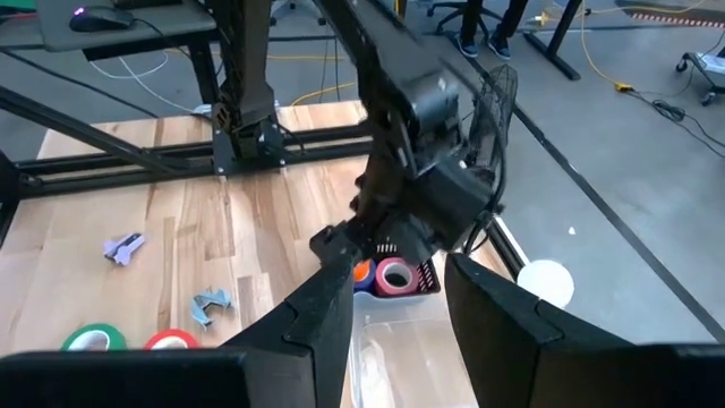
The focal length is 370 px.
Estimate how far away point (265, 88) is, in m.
0.559
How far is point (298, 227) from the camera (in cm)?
60.2
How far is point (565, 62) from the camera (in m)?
2.862
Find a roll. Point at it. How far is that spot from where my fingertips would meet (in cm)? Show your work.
Where the fingertips would meet: at (406, 265), depth ~ 10.9 cm
Roll: at (397, 275), depth ~ 54.1 cm
Ahead = object depth - fingertip depth = 54.1 - 10.9 = 43.2 cm
Right of the fingertips ~ 2.8 cm
Down from the fingertips ~ 8.9 cm
Total distance = sqrt(ahead**2 + right**2 + down**2) = sqrt(43.2**2 + 2.8**2 + 8.9**2) = 44.2 cm
